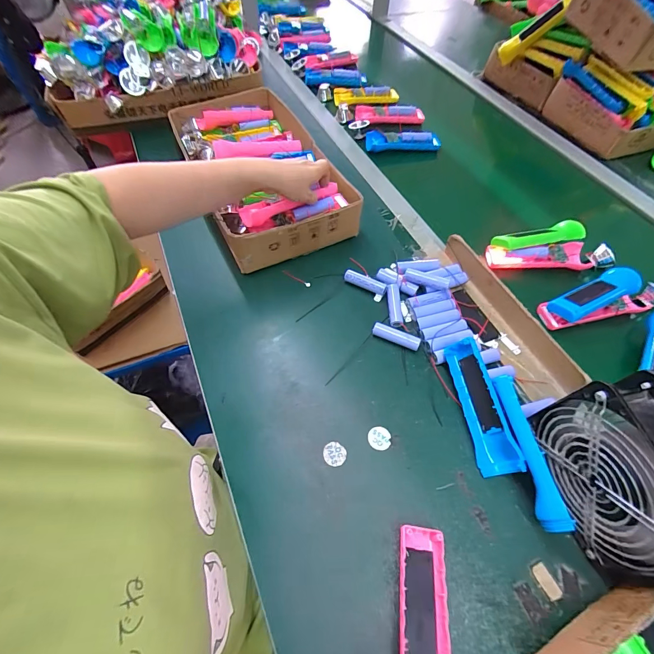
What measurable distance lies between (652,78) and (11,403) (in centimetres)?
107.8

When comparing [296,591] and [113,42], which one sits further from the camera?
[113,42]

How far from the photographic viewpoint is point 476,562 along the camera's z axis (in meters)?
0.35

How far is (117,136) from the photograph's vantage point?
726mm

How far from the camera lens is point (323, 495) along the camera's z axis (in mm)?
377

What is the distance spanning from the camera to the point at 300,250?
0.55 meters

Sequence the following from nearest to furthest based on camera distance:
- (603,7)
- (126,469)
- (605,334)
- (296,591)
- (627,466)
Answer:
(126,469) → (627,466) → (296,591) → (605,334) → (603,7)

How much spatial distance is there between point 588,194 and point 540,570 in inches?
35.56

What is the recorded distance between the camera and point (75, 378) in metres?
0.23

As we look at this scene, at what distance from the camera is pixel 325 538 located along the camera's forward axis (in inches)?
14.05

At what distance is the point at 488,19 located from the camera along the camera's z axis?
4.191ft

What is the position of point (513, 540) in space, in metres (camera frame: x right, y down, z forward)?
(0.195, 0.223, 0.357)

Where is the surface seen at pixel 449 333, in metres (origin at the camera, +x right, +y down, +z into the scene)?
(0.170, 0.010, 0.474)

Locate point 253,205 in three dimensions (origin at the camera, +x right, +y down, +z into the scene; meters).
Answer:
(-0.110, -0.183, 0.513)

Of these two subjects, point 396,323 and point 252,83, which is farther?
point 252,83

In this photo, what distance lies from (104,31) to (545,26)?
3.077ft

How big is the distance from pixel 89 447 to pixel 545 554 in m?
0.42

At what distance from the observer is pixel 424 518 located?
368 mm

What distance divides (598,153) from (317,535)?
0.93 meters

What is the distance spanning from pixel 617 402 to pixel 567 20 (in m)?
0.89

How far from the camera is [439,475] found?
0.39 metres

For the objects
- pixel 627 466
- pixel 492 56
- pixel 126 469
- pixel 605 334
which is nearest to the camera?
pixel 126 469
